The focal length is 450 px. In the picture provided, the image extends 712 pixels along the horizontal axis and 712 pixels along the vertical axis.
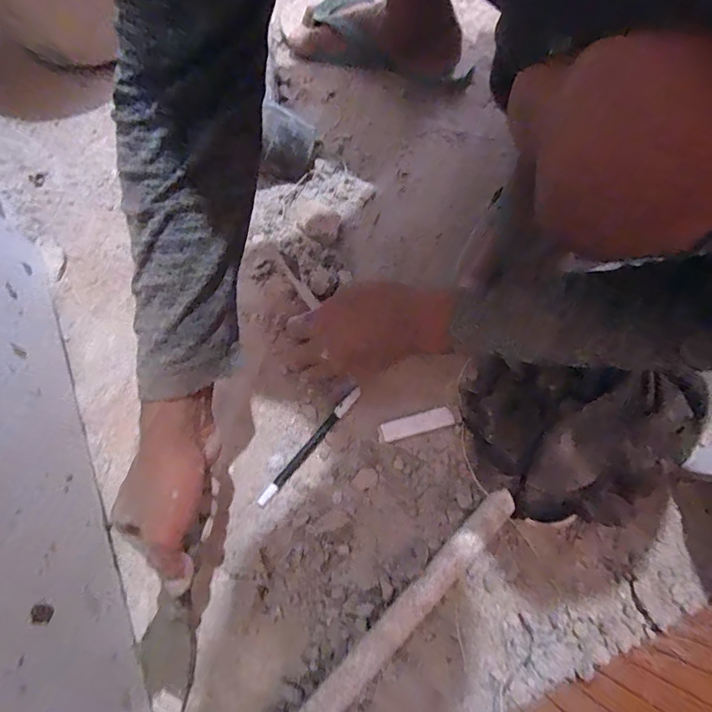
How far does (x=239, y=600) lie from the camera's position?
0.40 meters

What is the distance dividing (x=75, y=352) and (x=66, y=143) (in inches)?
11.69

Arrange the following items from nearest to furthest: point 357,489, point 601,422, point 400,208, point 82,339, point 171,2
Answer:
point 171,2, point 601,422, point 357,489, point 82,339, point 400,208

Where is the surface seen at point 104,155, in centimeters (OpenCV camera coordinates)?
(-31.9, -25.5, 56.6)

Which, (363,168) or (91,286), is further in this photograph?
(363,168)

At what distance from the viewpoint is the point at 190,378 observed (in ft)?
1.02

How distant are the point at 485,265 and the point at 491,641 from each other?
1.205ft

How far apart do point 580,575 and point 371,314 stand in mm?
308

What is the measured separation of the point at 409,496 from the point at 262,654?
0.622ft

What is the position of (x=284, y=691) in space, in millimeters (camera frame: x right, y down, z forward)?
(-63, 293, 389)

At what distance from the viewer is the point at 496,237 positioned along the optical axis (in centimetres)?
49.6

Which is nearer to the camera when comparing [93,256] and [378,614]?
[378,614]

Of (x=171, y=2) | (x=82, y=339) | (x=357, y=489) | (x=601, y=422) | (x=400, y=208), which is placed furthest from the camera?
(x=400, y=208)

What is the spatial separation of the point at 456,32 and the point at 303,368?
1.561ft

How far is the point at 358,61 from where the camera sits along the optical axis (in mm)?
609

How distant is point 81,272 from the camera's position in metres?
0.51

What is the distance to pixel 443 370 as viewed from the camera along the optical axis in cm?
47.1

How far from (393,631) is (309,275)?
35.2 centimetres

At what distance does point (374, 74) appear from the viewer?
60.4 centimetres

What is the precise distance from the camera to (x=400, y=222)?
0.55 m

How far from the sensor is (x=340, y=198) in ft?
1.79

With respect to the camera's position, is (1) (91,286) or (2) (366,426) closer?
(2) (366,426)

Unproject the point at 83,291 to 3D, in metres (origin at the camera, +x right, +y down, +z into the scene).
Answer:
(-0.312, -0.074, 0.509)
